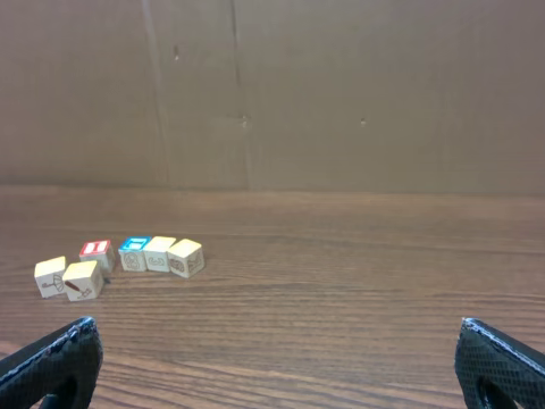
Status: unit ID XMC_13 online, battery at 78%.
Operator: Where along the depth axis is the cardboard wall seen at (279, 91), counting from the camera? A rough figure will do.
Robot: Roughly 57 cm.
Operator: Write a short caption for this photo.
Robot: Small toy blocks on a wooden tabletop
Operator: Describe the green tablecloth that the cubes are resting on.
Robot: The cubes are resting on a brown wood-grain surface, not a green tablecloth.
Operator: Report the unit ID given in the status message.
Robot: XMC_13
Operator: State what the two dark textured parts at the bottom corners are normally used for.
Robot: Gripping and holding objects
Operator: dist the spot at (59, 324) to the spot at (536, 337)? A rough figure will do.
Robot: I get 45 cm.
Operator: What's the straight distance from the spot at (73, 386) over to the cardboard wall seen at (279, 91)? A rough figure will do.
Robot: Just about 54 cm.
